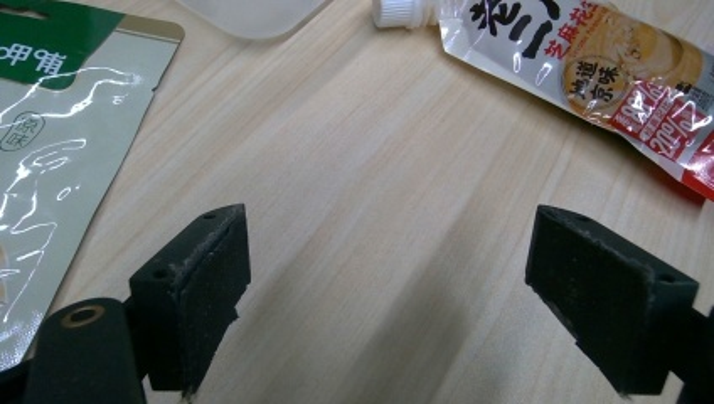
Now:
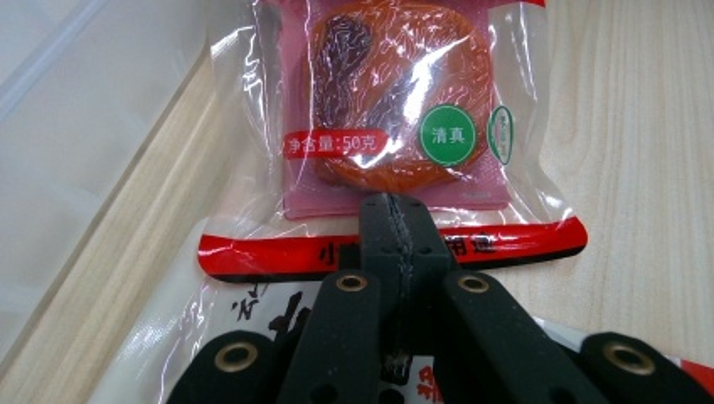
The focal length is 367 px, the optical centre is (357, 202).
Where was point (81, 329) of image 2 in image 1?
out of view
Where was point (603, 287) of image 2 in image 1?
[688, 32]
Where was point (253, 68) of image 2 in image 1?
out of view
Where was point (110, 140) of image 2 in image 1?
out of view
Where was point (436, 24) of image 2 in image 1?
out of view
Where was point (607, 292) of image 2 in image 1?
[690, 34]
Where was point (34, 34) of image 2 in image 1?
out of view
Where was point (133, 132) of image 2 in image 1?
out of view
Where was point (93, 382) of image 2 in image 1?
out of view
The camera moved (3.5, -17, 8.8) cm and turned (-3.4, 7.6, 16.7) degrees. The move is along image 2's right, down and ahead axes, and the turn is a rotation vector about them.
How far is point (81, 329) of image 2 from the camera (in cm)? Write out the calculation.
Match in image 1: out of view, so can't triangulate
Estimated depth ≈ 9.7 cm
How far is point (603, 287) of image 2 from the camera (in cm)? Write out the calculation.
Match in image 1: (688, 32)
Lens distortion: small
With the camera's turn undone = (688, 32) rotated by (3.4, -7.6, -16.7) degrees = (559, -55)
Disparity in y = -55 - 287 = -342 px
Pixels from centre = -55 - 202 = -257 px
Depth = (focal length * move down - pixels from centre * move ahead) / disparity = (367 * (-17) - (-257) * 8.8) / (-342) = (-6239 - (-2261.6)) / (-342) = -3977.4 / (-342) = 11.6 cm
